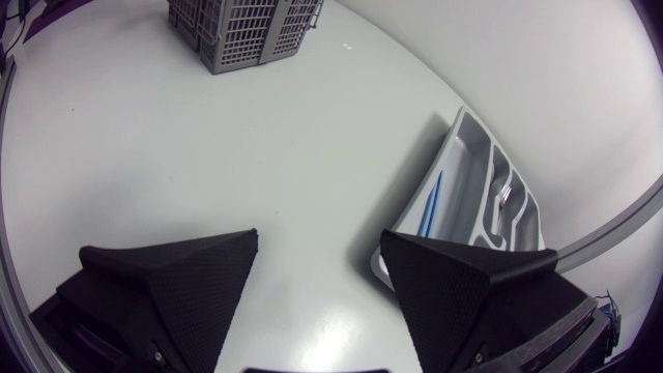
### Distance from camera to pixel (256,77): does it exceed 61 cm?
no

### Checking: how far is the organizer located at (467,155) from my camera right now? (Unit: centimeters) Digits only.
38.1

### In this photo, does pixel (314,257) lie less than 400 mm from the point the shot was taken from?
yes

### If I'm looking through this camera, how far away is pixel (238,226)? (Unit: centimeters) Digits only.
17.8

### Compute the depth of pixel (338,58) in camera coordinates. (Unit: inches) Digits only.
14.7

